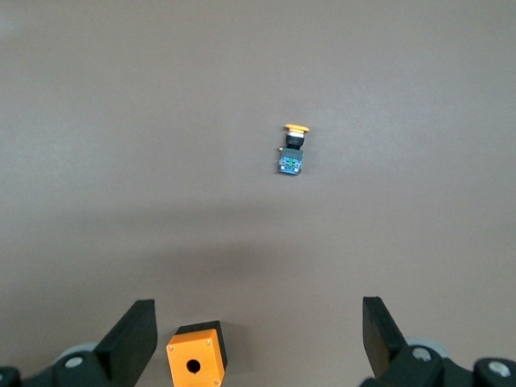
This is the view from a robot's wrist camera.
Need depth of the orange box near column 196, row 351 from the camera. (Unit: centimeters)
53.4 cm.
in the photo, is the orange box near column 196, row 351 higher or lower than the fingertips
Lower.
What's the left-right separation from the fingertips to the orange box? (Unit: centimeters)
Left by 11.8 cm.
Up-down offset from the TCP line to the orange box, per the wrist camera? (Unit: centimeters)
Down by 24.9 cm.
